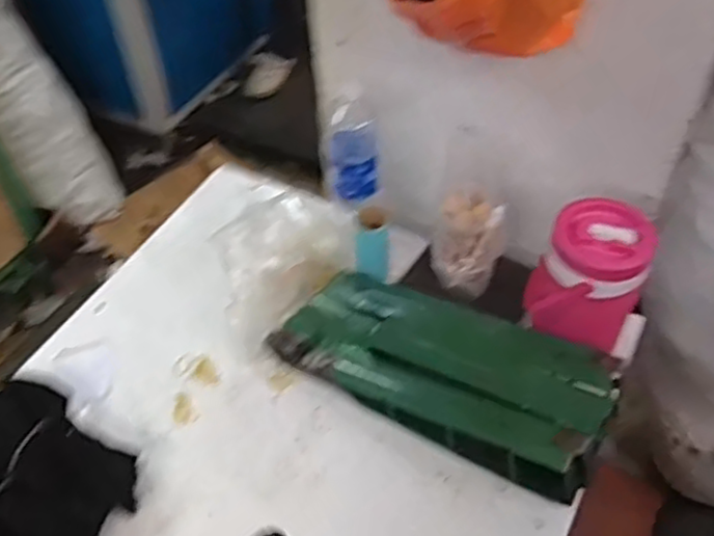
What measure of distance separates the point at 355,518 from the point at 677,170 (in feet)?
2.345

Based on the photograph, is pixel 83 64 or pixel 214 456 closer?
pixel 214 456

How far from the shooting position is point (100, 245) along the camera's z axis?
2388mm

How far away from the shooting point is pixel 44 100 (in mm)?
2141

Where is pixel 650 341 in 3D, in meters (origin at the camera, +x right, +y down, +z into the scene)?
(0.531, 0.133, 1.329)

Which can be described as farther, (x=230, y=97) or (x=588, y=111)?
(x=230, y=97)

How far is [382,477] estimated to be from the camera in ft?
3.323

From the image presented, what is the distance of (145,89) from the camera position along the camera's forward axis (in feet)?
8.392

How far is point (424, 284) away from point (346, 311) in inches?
6.07

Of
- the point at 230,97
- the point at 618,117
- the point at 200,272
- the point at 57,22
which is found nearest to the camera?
the point at 618,117

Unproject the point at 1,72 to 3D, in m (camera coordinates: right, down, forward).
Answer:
(-0.966, -0.532, 1.993)

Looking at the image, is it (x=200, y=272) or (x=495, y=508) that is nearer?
(x=495, y=508)

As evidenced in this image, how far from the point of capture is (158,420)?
1.080 m

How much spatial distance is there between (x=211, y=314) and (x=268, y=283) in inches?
7.27

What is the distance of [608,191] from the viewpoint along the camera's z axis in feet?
3.951

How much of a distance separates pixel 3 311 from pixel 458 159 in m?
1.545

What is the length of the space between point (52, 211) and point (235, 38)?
3.073 ft

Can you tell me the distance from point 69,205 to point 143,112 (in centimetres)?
51.7

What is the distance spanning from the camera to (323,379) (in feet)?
3.622

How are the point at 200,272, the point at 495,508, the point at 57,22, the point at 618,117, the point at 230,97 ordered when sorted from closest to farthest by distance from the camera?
the point at 495,508
the point at 618,117
the point at 200,272
the point at 57,22
the point at 230,97

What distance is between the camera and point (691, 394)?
1322 millimetres

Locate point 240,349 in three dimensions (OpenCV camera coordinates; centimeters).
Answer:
(-18.7, 13.0, 117.2)

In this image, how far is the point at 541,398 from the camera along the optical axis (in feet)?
3.201
